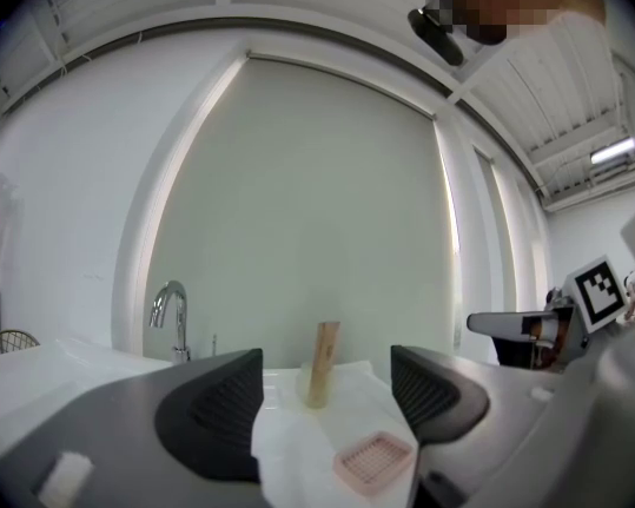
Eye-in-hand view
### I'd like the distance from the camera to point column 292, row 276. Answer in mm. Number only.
622

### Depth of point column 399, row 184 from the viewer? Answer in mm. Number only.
885

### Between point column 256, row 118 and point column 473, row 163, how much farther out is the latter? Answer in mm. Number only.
227

